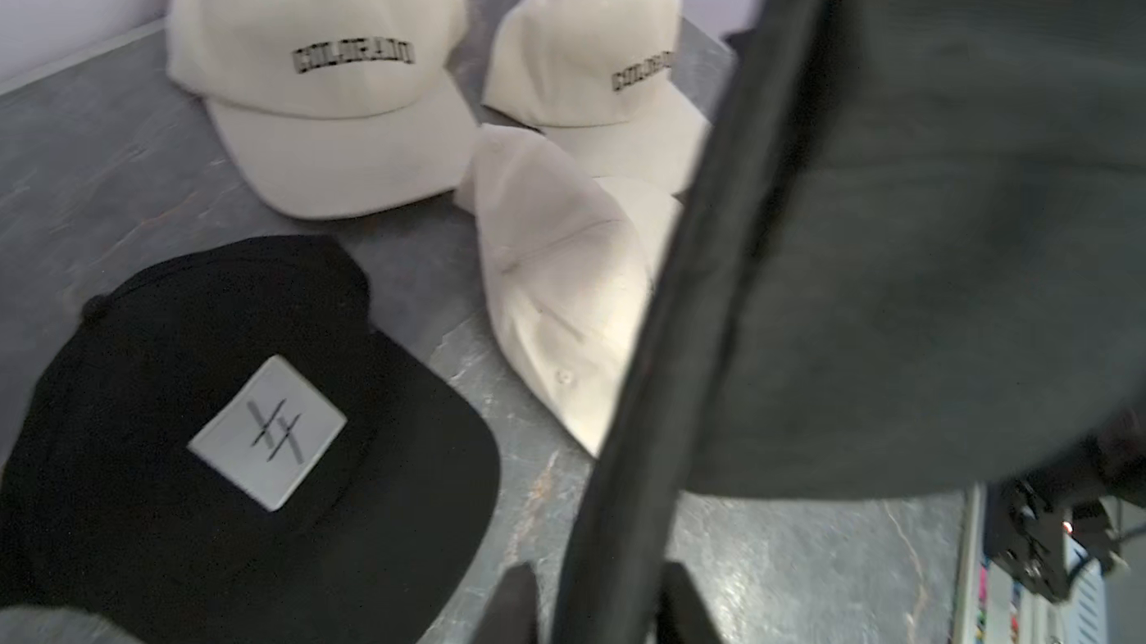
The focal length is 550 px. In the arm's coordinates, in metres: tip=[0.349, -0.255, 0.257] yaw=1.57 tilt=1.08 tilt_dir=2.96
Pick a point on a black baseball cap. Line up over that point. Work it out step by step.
Black baseball cap: pixel (287, 602)
Where the gripper would land: (580, 595)
Gap right in the image ~ -0.070 m
Gap up in the image ~ 0.016 m
Image right, in the arm's axes = (cos(yaw), sin(yaw)) = (cos(1.57), sin(1.57)) = (0.001, 1.000)
Image up, in the arm's axes = (-sin(yaw), cos(yaw)) = (-1.000, 0.001)
Move = gap right * image right + gap up * image up = -0.070 * (0.001, 1.000) + 0.016 * (-1.000, 0.001) = (-0.016, -0.070) m
New position = tip + move = (0.349, -0.255) + (-0.016, -0.070) = (0.333, -0.325) m
Length of the move = sqrt((-0.016)**2 + (-0.070)**2) = 0.072 m
Lined up before moving (within 0.02 m)? 0.072 >= 0.02, so no
